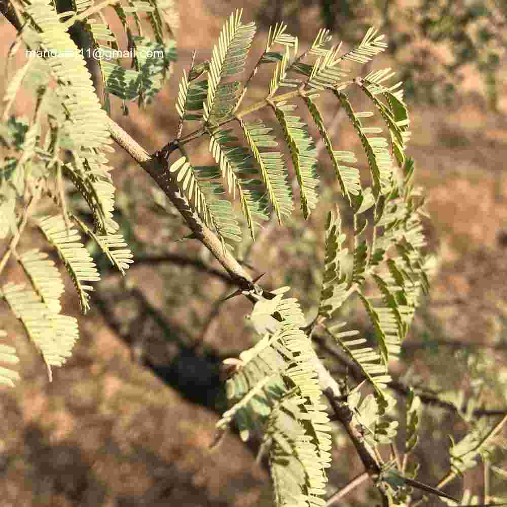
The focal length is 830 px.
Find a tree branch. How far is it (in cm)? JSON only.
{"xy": [180, 204], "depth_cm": 21.8}
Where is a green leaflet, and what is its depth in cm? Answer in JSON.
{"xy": [300, 155], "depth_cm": 21.8}
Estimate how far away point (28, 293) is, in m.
0.189
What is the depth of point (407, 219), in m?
0.274
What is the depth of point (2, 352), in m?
0.182
